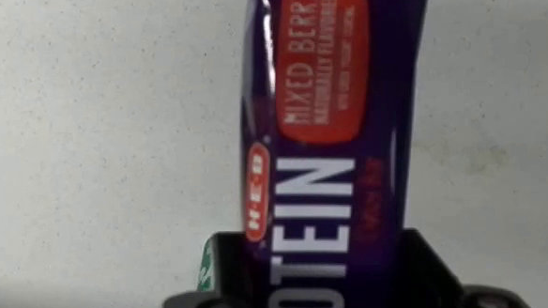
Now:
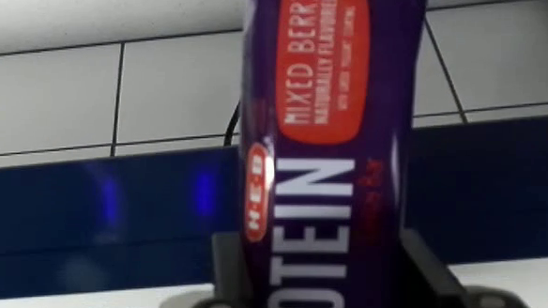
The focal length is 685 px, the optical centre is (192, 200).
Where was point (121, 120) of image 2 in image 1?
out of view
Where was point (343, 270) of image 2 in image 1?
moved
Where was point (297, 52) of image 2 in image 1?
moved
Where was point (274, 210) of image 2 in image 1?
moved
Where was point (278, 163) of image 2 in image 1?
moved
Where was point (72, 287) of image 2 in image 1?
out of view
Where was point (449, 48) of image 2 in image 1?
out of view
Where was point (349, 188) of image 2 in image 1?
moved
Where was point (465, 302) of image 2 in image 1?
on the gripper
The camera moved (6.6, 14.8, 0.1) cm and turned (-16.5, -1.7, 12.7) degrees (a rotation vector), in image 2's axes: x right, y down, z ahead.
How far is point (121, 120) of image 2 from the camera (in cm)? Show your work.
Match in image 1: out of view, so can't triangulate
Depth by eye ≈ 84.2 cm
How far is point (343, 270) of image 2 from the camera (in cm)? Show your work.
Match in image 1: it moved, so can't triangulate
Depth by eye ≈ 14.9 cm
